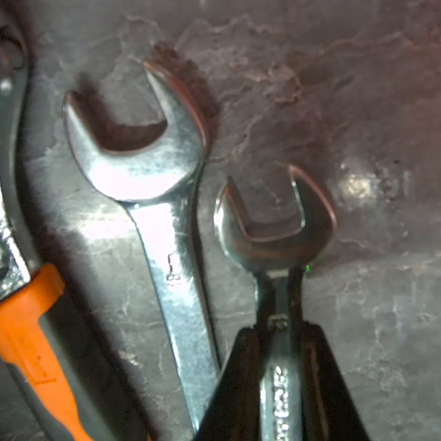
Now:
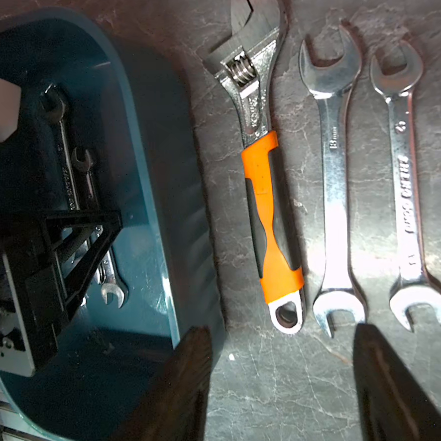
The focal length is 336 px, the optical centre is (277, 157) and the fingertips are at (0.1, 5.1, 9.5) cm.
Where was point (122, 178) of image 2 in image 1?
out of view
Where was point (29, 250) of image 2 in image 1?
out of view
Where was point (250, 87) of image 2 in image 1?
out of view
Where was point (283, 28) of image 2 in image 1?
[14, 64]
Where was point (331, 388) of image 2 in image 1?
out of view
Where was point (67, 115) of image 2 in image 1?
out of view
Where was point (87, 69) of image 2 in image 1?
out of view
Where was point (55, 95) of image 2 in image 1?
out of view
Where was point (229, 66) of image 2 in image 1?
out of view
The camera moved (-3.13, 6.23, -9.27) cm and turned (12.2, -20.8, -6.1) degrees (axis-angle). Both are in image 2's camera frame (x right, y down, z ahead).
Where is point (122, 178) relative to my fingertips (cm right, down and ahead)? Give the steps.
In image 1: out of view, so can't triangulate
Estimated depth ≈ 25.3 cm
Right of the camera ≈ -11.7 cm
Down from the camera ≈ 1.4 cm
From the fingertips = (right, down, depth) - fingertips = (-11.7, 1.4, 25.3) - (0.1, 5.1, 9.5) = (-11.8, -3.7, 15.8) cm
Between the fingers? no
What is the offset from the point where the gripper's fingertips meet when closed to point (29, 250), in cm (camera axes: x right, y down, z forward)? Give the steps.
In image 1: out of view, so can't triangulate
Estimated depth ≈ 16.8 cm
Right of the camera ≈ -12.5 cm
Down from the camera ≈ 4.3 cm
From the fingertips = (right, down, depth) - fingertips = (-12.5, 4.3, 16.8) - (0.1, 5.1, 9.5) = (-12.6, -0.8, 7.3) cm
Between the fingers? no
